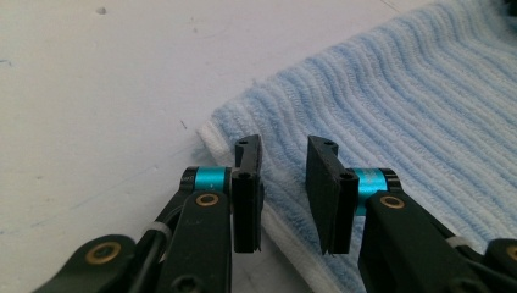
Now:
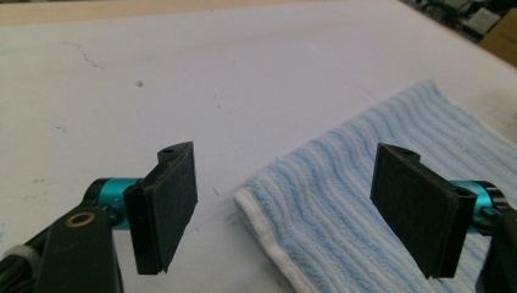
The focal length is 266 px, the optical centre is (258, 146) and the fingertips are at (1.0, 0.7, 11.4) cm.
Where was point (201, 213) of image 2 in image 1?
[164, 148]
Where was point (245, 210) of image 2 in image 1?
[209, 148]
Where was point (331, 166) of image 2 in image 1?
[327, 88]
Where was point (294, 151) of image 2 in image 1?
[279, 72]
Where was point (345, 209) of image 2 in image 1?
[345, 141]
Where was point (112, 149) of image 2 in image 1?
[65, 82]
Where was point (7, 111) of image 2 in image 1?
out of view
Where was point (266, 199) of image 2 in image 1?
[235, 133]
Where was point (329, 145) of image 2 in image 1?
[327, 62]
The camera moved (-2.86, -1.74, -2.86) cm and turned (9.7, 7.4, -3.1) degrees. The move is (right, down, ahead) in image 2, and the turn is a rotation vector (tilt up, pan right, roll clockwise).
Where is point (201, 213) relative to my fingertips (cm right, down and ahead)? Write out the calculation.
In image 1: (164, 148)
Lens distortion: small
Without the rotation = (164, 148) rotated by (-9.7, -7.4, 3.1) degrees = (120, 189)
Disparity in x = 120 − 201 = -81 px
Pixels from centre = 120 − 258 = -138 px
Depth = (focal length × move right − pixels from centre × move ahead) / disparity = (266 × (-2.86) − (-138) × (-2.86)) / (-81) = (-760.76 − 394.68) / (-81) = -1155.44 / (-81) = 14.3 cm
Right of the camera = (x − centre x) × depth / focal length = (201 − 258) × 14.3 / 266 = -3.1 cm
Down from the camera = (y − centre y) × depth / focal length = (213 − 146) × 14.3 / 266 = 3.6 cm
Offset = (right, down, depth) − fingertips = (-3.1, 3.6, 14.3) − (1.0, 0.7, 11.4) = (-4.1, 2.9, 2.9) cm
Between the fingers? no
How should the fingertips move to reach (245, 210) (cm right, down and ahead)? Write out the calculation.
In image 1: (209, 148)
Lens distortion: small
Without the rotation = (209, 148) rotated by (-9.7, -7.4, 3.1) degrees = (170, 191)
Disparity in x = 170 − 245 = -75 px
Pixels from centre = 170 − 258 = -88 px
Depth = (focal length × move right − pixels from centre × move ahead) / disparity = (266 × (-2.86) − (-88) × (-2.86)) / (-75) = (-760.76 − 251.68) / (-75) = -1012.44 / (-75) = 13.5 cm
Right of the camera = (x − centre x) × depth / focal length = (245 − 258) × 13.5 / 266 = -0.7 cm
Down from the camera = (y − centre y) × depth / focal length = (210 − 146) × 13.5 / 266 = 3.2 cm
Offset = (right, down, depth) − fingertips = (-0.7, 3.2, 13.5) − (1.0, 0.7, 11.4) = (-1.7, 2.5, 2.1) cm
Between the fingers? no
